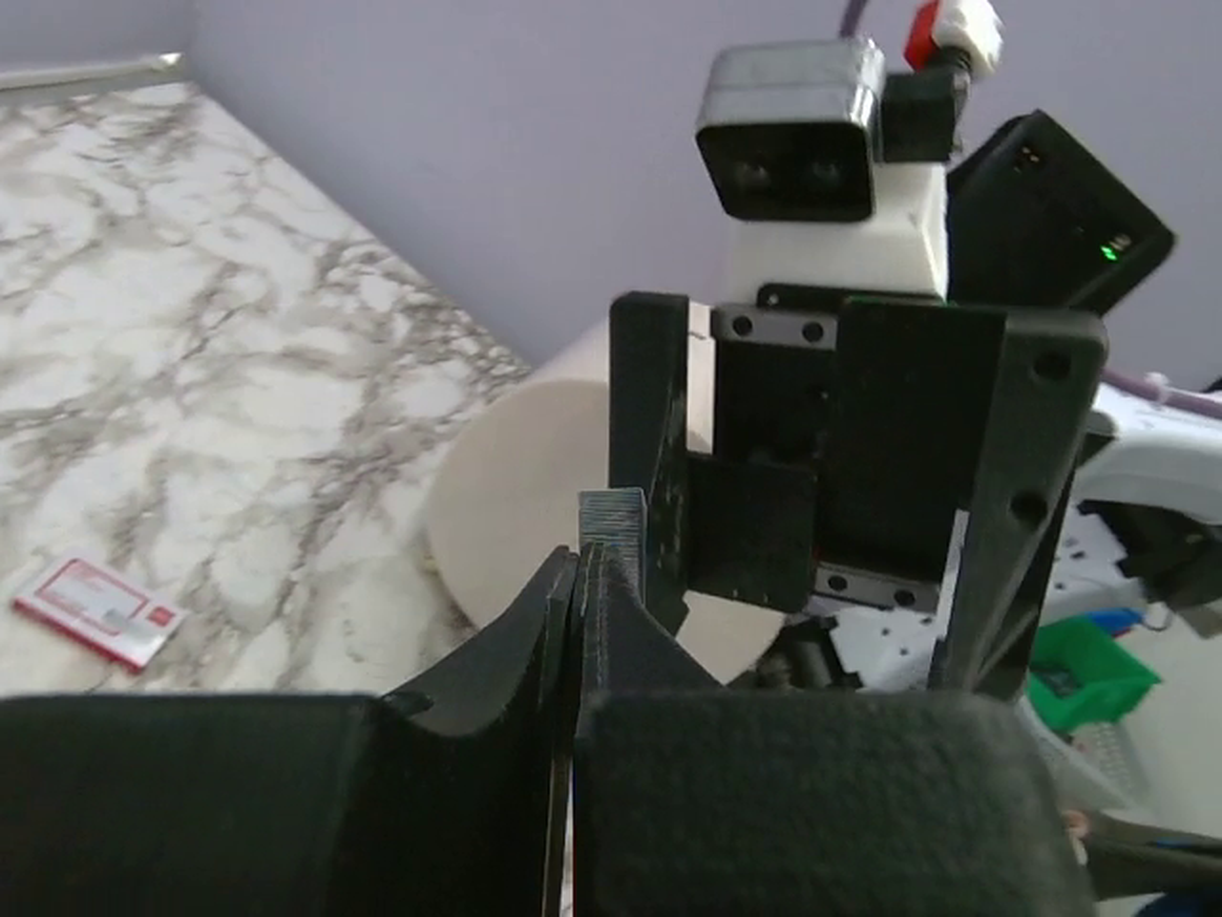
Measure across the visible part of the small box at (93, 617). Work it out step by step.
Real size ≈ 4.0 cm
Opposite edges: (80, 643), (117, 572)
Size in pixels = √((117 − 80)² + (643 − 572)²) = 80 px
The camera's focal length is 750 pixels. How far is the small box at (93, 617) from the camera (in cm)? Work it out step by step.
Depth = focal length × real size ÷ size in pixels = 750 × 4.0 ÷ 80 = 37.5 cm
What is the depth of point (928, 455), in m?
0.197
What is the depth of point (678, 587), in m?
0.225
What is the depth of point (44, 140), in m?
0.561
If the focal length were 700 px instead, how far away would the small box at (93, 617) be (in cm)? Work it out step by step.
Depth = focal length × real size ÷ size in pixels = 700 × 4.0 ÷ 80 = 35.0 cm
